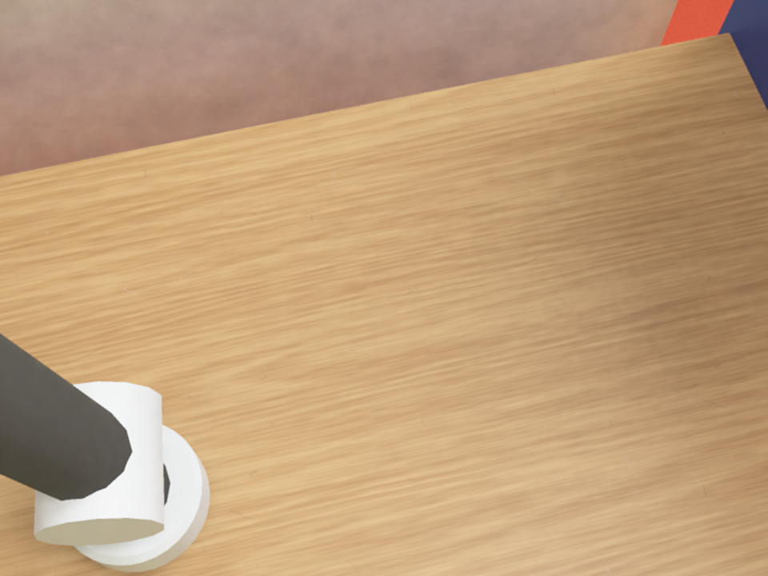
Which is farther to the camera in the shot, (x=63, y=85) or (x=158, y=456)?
(x=63, y=85)

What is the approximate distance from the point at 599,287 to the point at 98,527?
1.169 ft

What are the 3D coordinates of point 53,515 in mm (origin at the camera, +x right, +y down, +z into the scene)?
(-162, 112, 463)

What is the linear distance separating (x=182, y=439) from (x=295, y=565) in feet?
0.332

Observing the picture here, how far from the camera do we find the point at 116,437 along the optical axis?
0.463m

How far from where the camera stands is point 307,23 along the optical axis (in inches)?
30.07

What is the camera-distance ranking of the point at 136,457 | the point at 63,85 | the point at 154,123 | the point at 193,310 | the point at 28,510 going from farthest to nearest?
the point at 154,123, the point at 63,85, the point at 193,310, the point at 28,510, the point at 136,457

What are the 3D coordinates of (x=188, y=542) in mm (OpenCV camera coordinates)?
(-116, 152, 562)

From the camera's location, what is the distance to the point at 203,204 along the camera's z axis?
2.203 feet

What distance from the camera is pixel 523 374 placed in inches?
24.28

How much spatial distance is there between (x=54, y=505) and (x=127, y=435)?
4.7 centimetres

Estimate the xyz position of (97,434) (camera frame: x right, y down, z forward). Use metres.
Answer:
(-0.134, 0.068, 0.441)

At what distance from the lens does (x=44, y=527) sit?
0.463 meters

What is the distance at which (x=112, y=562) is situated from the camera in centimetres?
53.7

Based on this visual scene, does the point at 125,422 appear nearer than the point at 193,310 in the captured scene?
Yes

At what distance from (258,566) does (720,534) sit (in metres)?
0.280

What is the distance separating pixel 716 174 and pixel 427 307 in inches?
9.21

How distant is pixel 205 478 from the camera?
1.877 feet

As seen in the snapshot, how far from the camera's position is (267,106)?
84.9cm

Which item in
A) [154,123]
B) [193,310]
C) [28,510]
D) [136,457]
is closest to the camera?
[136,457]

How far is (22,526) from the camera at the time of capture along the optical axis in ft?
1.894

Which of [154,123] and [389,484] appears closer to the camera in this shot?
[389,484]

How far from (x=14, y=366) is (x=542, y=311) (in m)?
0.365
